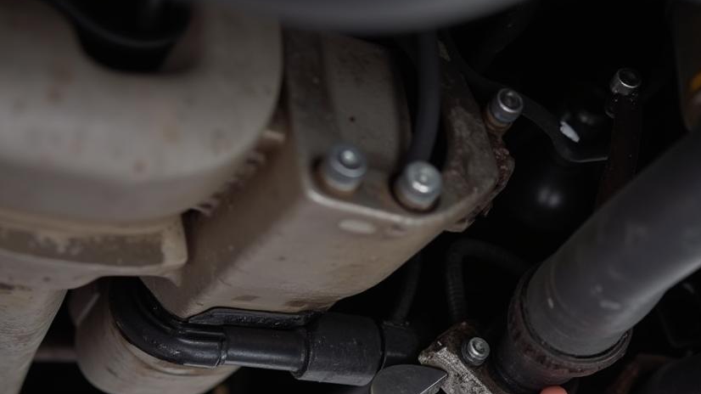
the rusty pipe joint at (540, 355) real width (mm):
68
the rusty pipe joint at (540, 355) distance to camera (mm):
900
